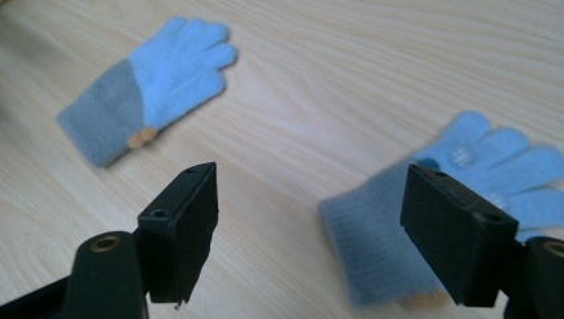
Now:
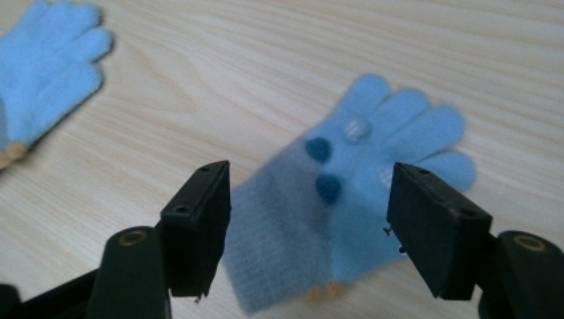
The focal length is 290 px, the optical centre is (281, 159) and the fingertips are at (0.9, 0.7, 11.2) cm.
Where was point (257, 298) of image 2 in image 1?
[370, 293]
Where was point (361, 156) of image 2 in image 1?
[467, 179]
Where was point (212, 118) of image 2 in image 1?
[322, 131]
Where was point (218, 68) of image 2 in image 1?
[330, 89]
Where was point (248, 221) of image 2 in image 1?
[364, 222]
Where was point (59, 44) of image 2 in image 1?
[193, 52]
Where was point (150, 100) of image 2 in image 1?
[266, 108]
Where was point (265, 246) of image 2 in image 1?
[379, 247]
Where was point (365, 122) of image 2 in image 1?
[470, 151]
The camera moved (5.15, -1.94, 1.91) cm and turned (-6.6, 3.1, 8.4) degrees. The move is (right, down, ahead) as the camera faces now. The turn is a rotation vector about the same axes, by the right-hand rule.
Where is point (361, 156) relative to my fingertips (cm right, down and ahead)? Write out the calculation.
Same point in image 1: (467, 179)
Lens distortion: small
With the camera's turn undone = (467, 179) rotated by (6.6, -3.1, -8.4) degrees = (445, 120)
Shift in x = 445 − 361 = 84 px
Pixels from centre = 445 − 281 = 164 px
Depth = (focal length × move right − pixels from centre × move ahead) ÷ shift = (290 × 5.15 − 164 × 1.91) ÷ 84 = (1493.5 − 313.24) ÷ 84 = 1180.26 ÷ 84 = 14.1 cm
Right of the camera = (x − centre x) × depth ÷ focal length = (361 − 281) × 14.1 ÷ 290 = 3.9 cm
Down from the camera = (y − centre y) × depth ÷ focal length = (156 − 159) × 14.1 ÷ 290 = -0.1 cm
Offset = (right, down, depth) − fingertips = (3.9, -0.1, 14.1) − (0.9, 0.7, 11.2) = (3.0, -0.8, 2.9) cm
Between the fingers? no
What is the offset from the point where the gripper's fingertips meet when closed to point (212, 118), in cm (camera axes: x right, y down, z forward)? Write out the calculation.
Same point in image 1: (322, 131)
Lens distortion: small
With the camera's turn undone = (322, 131) rotated by (6.6, -3.1, -8.4) degrees = (300, 92)
Shift in x = 300 − 212 = 88 px
Pixels from centre = 300 − 281 = 19 px
Depth = (focal length × move right − pixels from centre × move ahead) ÷ shift = (290 × 5.15 − 19 × 1.91) ÷ 88 = (1493.5 − 36.29) ÷ 88 = 1457.21 ÷ 88 = 16.6 cm
Right of the camera = (x − centre x) × depth ÷ focal length = (212 − 281) × 16.6 ÷ 290 = -3.9 cm
Down from the camera = (y − centre y) × depth ÷ focal length = (118 − 159) × 16.6 ÷ 290 = -2.3 cm
Offset = (right, down, depth) − fingertips = (-3.9, -2.3, 16.6) − (0.9, 0.7, 11.2) = (-4.8, -3.0, 5.4) cm
Between the fingers? no
